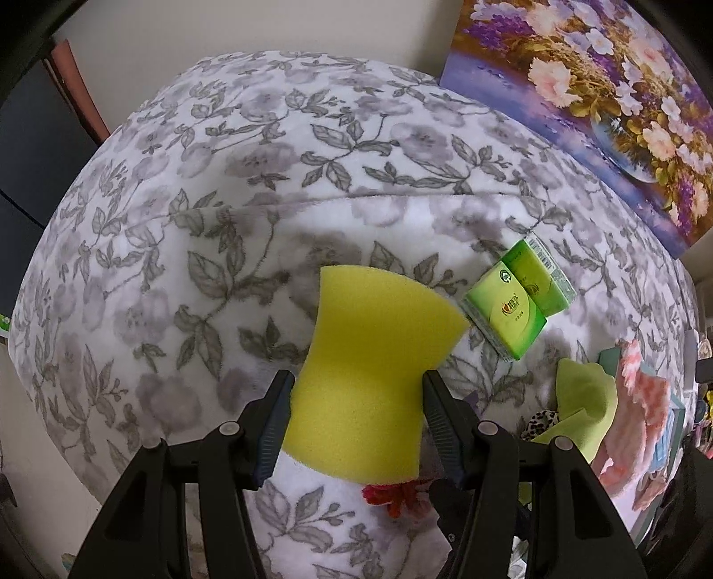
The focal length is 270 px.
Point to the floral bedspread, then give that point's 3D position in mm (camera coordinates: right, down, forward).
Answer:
[223, 223], at (-111, -70, 204)

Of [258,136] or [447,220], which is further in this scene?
[258,136]

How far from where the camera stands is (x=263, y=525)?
0.15 meters

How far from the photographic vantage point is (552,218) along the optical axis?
22.9 cm

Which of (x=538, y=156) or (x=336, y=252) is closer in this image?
(x=336, y=252)

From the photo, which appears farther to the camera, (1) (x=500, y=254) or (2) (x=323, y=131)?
(2) (x=323, y=131)

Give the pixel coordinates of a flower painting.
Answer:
(602, 89)

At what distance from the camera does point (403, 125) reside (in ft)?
0.85

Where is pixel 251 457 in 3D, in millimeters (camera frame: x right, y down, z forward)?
(-30, 44, 67)

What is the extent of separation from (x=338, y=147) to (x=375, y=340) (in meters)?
0.22

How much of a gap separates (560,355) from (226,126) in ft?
1.44

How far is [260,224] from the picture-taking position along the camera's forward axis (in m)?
0.21

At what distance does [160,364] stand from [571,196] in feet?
1.59

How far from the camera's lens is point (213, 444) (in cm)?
6.6

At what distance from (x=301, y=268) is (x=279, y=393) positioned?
0.408 ft

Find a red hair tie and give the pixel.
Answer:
[392, 495]

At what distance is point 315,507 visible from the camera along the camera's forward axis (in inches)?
6.20

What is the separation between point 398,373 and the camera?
115 mm

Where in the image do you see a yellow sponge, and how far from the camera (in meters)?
(370,356), 0.115 meters

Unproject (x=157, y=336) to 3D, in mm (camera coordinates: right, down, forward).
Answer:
(-165, 25, 184)

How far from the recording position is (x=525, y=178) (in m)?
0.25
